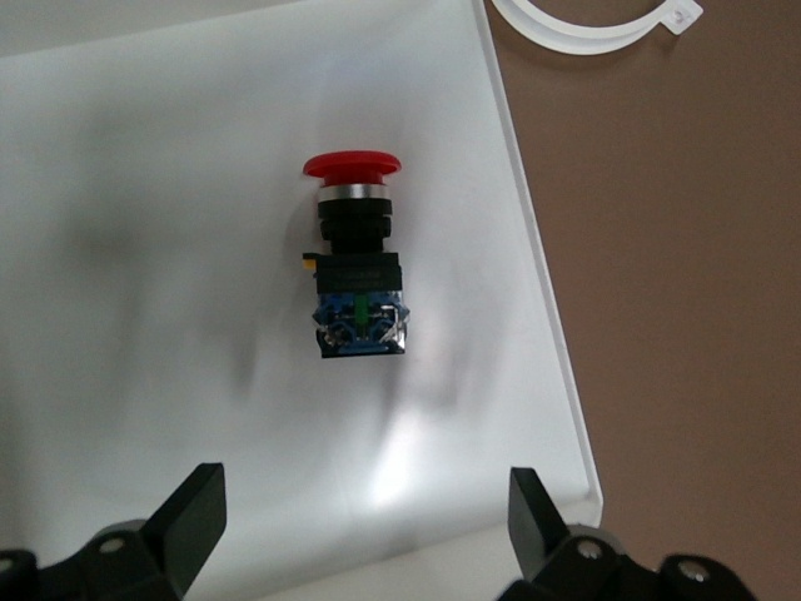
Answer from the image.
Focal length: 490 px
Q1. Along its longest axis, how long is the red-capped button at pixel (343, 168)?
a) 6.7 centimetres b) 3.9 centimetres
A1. b)

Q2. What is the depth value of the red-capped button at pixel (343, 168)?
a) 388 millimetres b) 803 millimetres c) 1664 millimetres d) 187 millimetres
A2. d)

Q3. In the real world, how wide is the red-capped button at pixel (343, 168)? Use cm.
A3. 1.2 centimetres.

